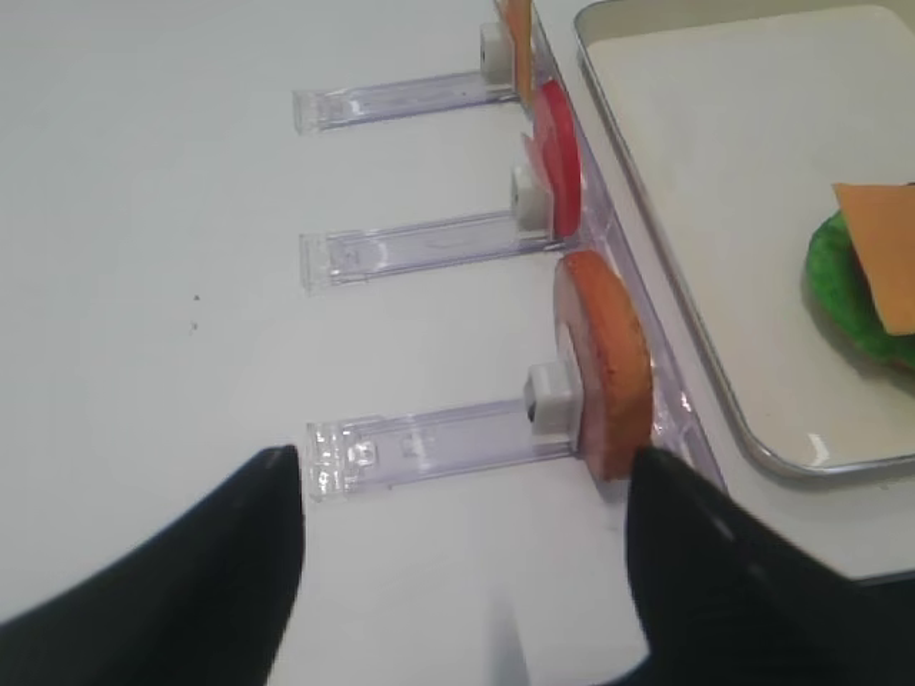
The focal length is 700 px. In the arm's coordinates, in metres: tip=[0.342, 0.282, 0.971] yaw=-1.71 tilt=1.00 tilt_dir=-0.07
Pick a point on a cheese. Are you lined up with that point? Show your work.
Cheese: pixel (878, 213)
Where the gripper would land if it went straight down: (507, 670)
Error right in the picture ≈ 0.189 m
Error up in the picture ≈ 0.188 m
Picture right, in the arm's axes = (cos(yaw), sin(yaw)) = (cos(-1.71), sin(-1.71)) = (-0.139, -0.990)
Picture up, in the arm's axes = (-sin(yaw), cos(yaw)) = (0.990, -0.139)
Move = error right * picture right + error up * picture up = 0.189 * (-0.139, -0.990) + 0.188 * (0.990, -0.139) = (0.160, -0.213) m
Goal = tip + move = (0.342, 0.282) + (0.160, -0.213) = (0.502, 0.069) m
Distance to move = sqrt(0.160^2 + (-0.213)^2) = 0.266 m
Lined up (within 0.02 m)? 0.266 >= 0.02, so no
